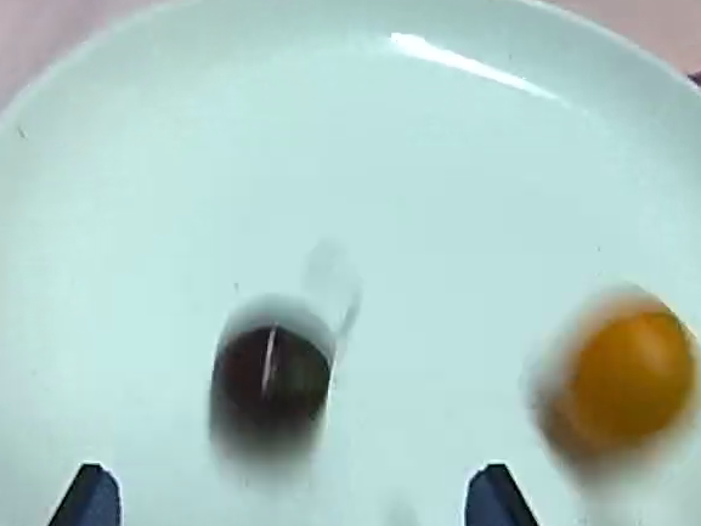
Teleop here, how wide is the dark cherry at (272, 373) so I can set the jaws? Measured across, the dark cherry at (272, 373) comes to 25mm.
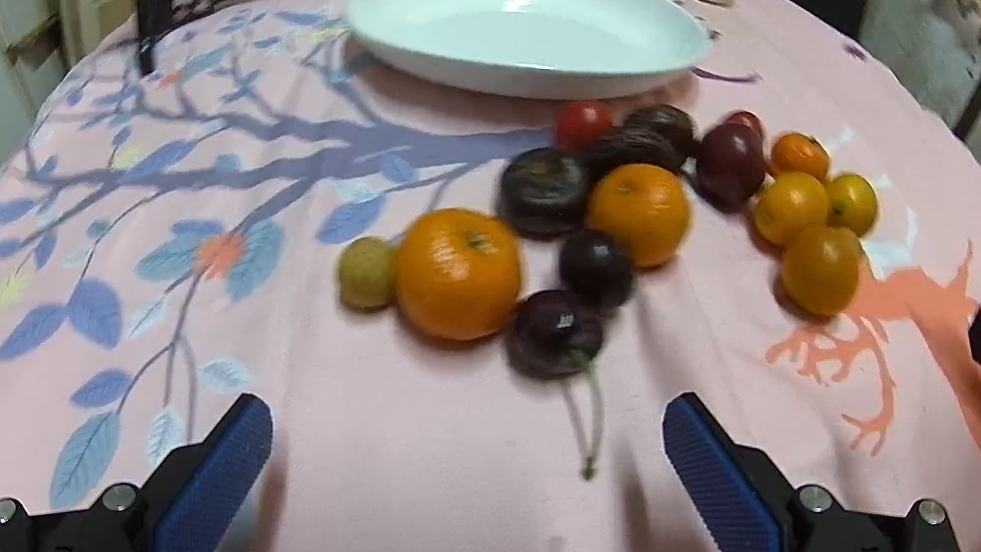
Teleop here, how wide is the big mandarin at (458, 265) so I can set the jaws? Measured across, the big mandarin at (458, 265) comes to 40mm.
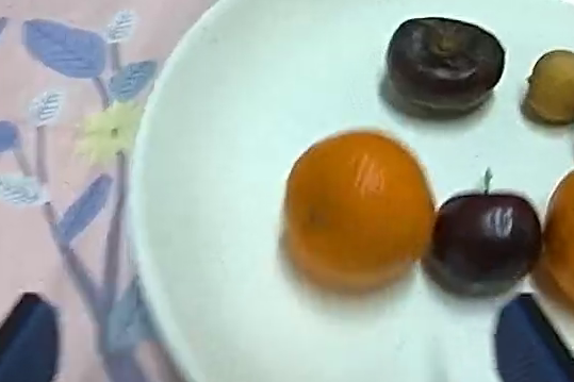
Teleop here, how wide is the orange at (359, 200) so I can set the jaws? Measured across, the orange at (359, 200) comes to 39mm.
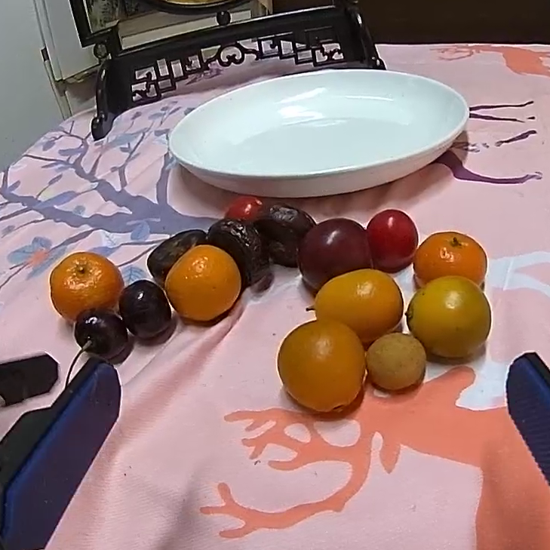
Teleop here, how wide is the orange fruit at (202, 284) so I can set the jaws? Measured across, the orange fruit at (202, 284) comes to 41mm.
